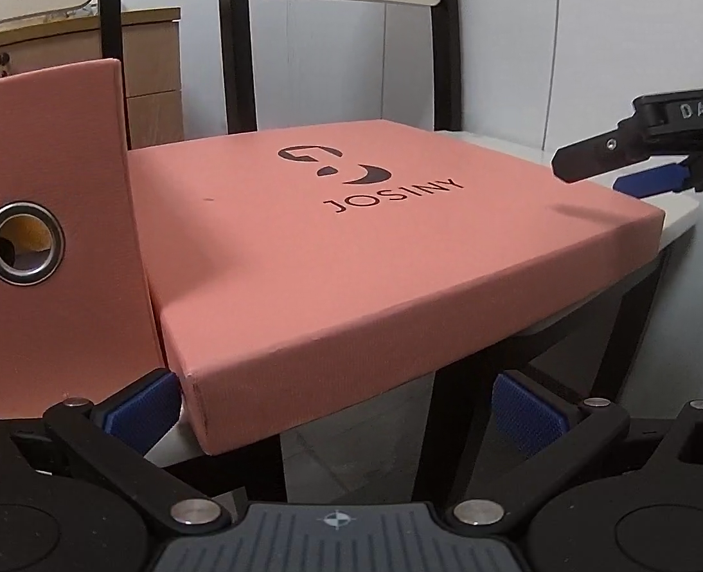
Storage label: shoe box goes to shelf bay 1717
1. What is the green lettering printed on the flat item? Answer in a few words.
The lettering is dark, not green; it reads JOSINY.
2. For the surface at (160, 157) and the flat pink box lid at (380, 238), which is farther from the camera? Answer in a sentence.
The surface at (160, 157) lies farther out.
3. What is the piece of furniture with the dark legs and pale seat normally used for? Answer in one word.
Sitting
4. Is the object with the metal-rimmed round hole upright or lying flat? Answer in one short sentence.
It is standing upright.
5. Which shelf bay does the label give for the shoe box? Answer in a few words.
Shelf bay 1717
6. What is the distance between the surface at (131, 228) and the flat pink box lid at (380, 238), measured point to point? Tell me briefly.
approx 11.3 centimeters
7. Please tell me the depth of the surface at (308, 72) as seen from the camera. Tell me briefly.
Roughly 98.6 centimeters.
